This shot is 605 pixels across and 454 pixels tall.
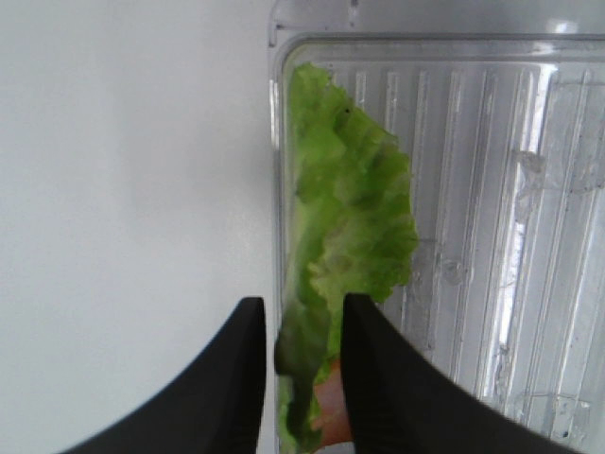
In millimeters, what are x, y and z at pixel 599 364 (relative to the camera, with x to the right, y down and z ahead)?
(124, 66, 195)

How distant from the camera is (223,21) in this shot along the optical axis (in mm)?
158

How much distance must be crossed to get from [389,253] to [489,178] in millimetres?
46

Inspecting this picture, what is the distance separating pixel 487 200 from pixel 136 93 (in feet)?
0.439

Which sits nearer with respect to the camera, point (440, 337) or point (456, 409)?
point (456, 409)

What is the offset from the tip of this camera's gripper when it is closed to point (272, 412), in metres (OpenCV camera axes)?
(-0.012, 0.059, 0.085)

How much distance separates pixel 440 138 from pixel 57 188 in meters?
0.143

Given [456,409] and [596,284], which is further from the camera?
[596,284]

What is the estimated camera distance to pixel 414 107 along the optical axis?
167mm

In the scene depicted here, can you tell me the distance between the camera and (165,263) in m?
0.184

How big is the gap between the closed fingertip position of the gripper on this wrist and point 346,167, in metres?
0.062

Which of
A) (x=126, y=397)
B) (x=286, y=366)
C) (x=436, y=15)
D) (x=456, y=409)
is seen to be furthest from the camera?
(x=126, y=397)

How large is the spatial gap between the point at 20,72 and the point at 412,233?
5.94 inches

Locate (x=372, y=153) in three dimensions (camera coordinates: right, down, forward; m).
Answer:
(0.025, -0.018, 0.162)

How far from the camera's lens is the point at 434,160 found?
172 mm

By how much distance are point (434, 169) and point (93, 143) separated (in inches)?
4.92

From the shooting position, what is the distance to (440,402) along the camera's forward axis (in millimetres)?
72

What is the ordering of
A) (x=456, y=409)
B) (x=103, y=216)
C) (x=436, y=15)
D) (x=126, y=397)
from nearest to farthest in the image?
(x=456, y=409) < (x=436, y=15) < (x=103, y=216) < (x=126, y=397)

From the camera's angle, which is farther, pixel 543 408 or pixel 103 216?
pixel 543 408

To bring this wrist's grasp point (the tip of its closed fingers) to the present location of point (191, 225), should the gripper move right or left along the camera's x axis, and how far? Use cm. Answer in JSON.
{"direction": "left", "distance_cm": 4.2}

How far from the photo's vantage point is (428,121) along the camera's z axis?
16.8 centimetres

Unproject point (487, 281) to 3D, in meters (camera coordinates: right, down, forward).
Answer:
(0.074, 0.030, 0.186)

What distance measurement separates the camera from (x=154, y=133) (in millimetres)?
169

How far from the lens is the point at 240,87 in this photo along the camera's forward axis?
0.164m

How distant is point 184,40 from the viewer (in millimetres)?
160

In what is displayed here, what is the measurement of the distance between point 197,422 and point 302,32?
130 mm

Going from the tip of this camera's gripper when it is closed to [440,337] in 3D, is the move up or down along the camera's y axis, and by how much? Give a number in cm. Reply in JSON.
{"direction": "down", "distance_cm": 2.2}
